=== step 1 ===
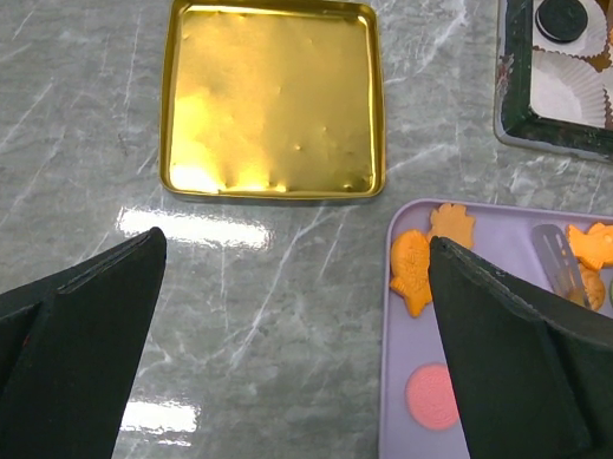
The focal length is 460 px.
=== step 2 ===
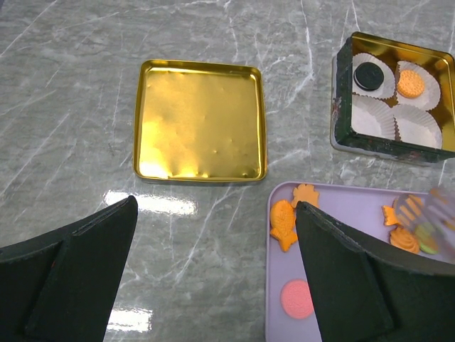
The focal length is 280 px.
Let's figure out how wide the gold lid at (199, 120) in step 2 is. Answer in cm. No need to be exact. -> 18 centimeters.
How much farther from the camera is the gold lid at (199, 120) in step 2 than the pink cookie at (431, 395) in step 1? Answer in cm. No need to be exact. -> 6 centimeters.
